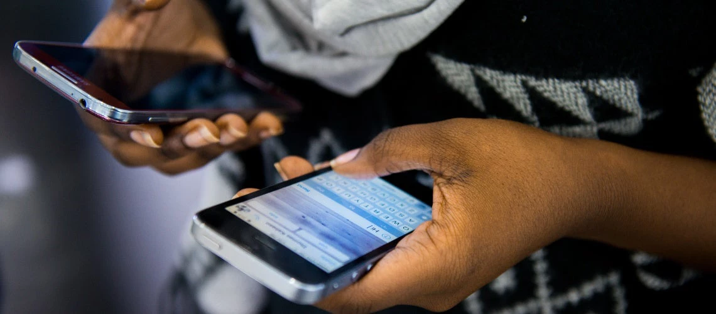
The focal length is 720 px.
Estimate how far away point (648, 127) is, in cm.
31.4
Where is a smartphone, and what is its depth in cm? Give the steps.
Position in the image: (150, 82)
Edges: (15, 61), (298, 103)
Size in pixels = √((298 - 15)² + (103 - 61)²) = 286 px
Real size ≈ 13.0 cm
Depth = focal length · real size / size in pixels = 720 · 13.0 / 286 = 32.7 cm
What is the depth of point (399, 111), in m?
0.366
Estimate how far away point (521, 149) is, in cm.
27.3
